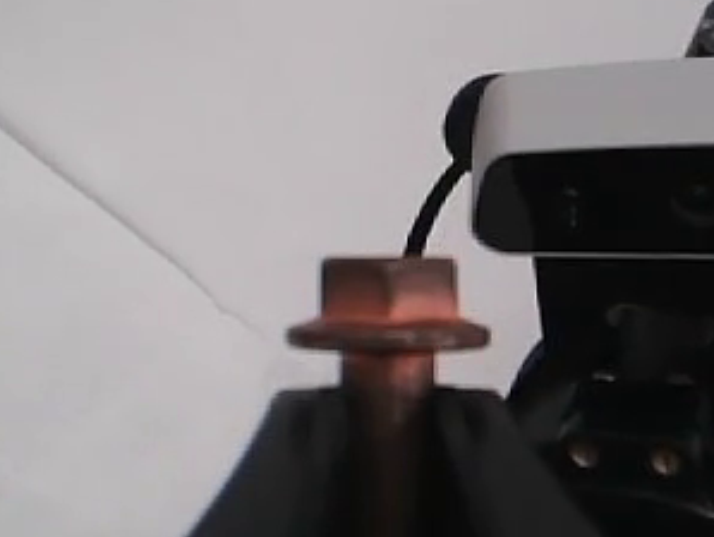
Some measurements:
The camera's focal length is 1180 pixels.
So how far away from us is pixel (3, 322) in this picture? 68.6 centimeters.
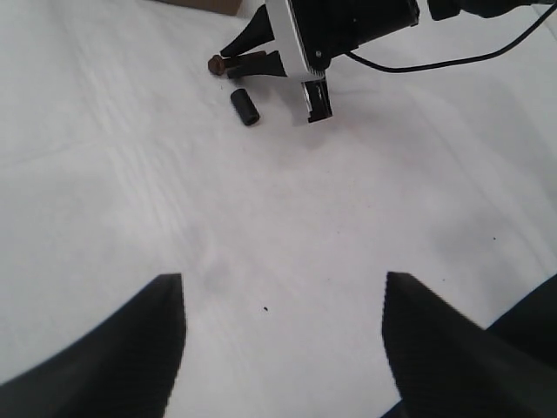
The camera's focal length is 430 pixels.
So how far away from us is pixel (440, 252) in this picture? 45.5 centimeters.
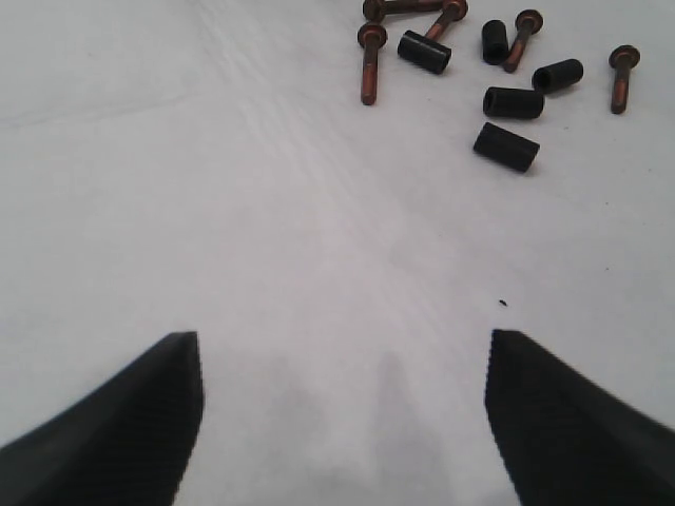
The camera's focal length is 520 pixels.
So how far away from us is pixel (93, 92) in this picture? 30.0 centimeters.
